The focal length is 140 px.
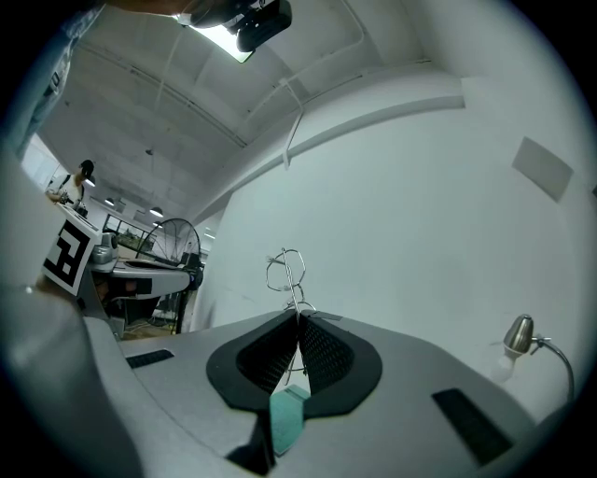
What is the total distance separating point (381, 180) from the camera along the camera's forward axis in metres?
0.49

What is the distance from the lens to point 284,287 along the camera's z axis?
0.59 meters

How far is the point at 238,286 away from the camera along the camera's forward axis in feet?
2.67

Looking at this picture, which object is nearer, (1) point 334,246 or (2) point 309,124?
(1) point 334,246

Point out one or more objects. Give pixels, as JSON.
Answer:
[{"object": "thin wire-framed glasses", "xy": [285, 268]}]

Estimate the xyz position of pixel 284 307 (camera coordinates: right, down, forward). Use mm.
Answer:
(-63, 280, 549)

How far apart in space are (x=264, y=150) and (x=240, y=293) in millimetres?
1472

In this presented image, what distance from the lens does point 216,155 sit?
2.69 metres

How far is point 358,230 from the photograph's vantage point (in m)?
0.48

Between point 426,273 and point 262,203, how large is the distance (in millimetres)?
1010

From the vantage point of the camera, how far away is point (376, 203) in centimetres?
47.3

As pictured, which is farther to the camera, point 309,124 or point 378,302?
point 309,124

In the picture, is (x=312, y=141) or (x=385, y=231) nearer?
(x=385, y=231)

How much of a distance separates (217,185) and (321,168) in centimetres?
239.9

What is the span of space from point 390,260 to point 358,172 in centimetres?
41.9

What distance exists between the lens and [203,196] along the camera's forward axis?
3.08 meters

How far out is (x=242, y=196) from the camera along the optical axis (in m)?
1.37

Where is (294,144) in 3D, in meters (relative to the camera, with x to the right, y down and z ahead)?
(-0.039, -0.751, 0.980)
